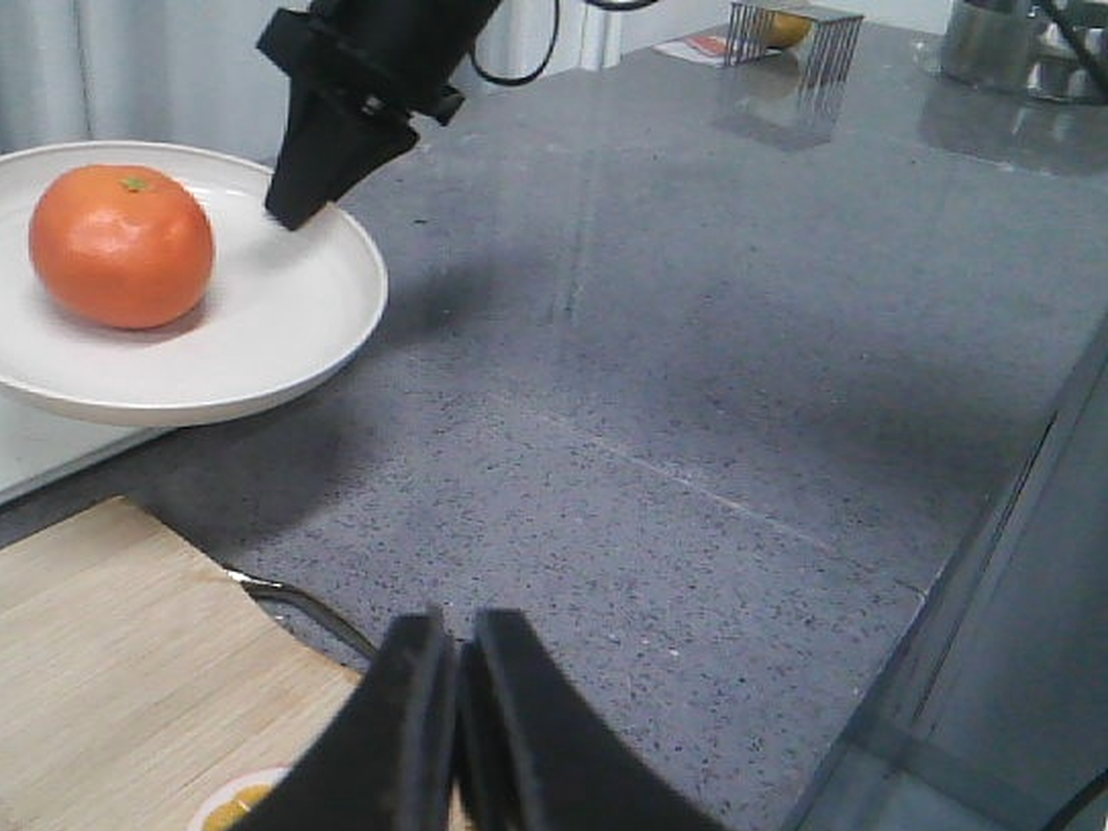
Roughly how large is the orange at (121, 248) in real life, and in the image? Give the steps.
True size ≈ 6.6 cm
Edge pixels: (121, 166), (121, 327)
Size in the image = 327 - 166 = 161 px
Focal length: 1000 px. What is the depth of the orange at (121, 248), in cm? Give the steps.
Depth = focal length × true size / size in the image = 1000 × 6.6 / 161 = 41.0 cm
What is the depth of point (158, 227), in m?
0.406
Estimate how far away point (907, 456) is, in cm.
53.3
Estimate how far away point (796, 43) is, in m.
1.303
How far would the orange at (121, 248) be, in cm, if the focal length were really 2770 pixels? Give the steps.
Depth = focal length × true size / size in the image = 2770 × 6.6 / 161 = 113.6 cm
